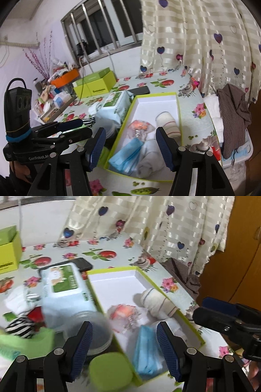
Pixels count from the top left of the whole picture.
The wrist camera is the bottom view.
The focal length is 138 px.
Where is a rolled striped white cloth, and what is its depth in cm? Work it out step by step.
Pixel: (158, 302)
Endpoints: (149, 313), (164, 295)
Apparent size = sqrt((164 - 149)^2 + (313 - 295)^2) = 23 px
Actual size ≈ 4.7 cm
Distance = focal length * actual size / apparent size = 138 * 4.7 / 23 = 28.2 cm
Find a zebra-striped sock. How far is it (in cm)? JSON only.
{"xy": [20, 327], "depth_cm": 18.0}
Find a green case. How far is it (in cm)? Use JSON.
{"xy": [110, 371], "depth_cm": 13.8}
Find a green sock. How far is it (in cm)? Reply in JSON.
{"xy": [20, 340], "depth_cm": 16.0}
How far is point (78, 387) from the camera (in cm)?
15.9
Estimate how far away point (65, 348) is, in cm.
8.0
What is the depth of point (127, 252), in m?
0.519
